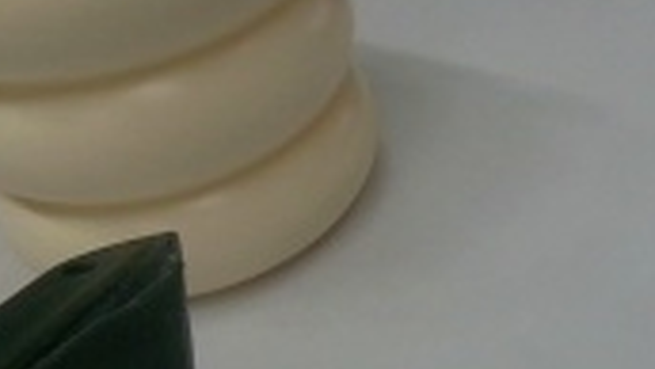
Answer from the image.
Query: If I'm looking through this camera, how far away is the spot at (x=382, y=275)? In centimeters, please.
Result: Roughly 21.2 centimeters.
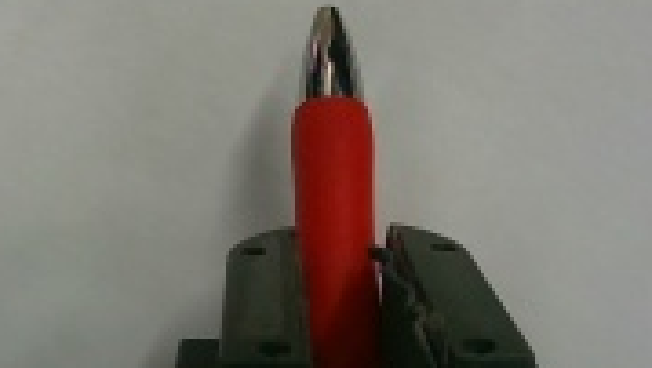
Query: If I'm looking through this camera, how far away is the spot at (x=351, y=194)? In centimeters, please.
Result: Roughly 10.0 centimeters.
